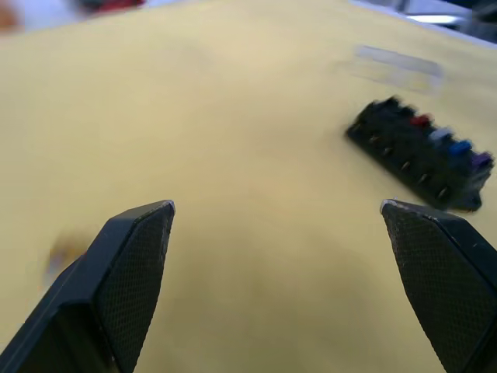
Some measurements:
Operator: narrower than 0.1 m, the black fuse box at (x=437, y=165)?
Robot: yes
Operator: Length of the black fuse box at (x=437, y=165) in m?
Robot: around 0.10 m
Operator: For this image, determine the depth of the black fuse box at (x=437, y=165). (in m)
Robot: Approximately 0.20 m.
